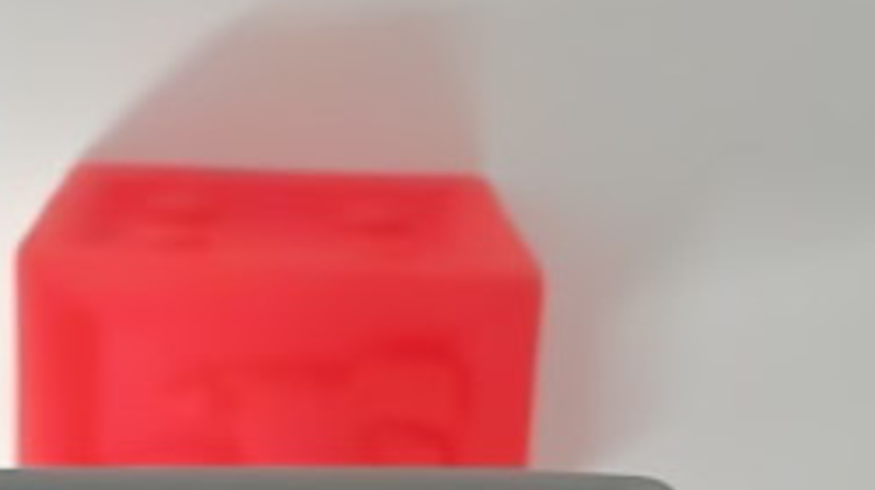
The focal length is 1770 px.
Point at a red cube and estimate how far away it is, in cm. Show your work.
Pixel: (218, 316)
Edge pixels: (22, 315), (537, 315)
Span in the image = 537 - 22 = 515 px
True span ≈ 5.2 cm
Distance = focal length * true span / span in the image = 1770 * 5.2 / 515 = 17.9 cm
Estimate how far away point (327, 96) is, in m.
0.23
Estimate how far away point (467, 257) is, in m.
0.19
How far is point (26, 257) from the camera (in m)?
0.18
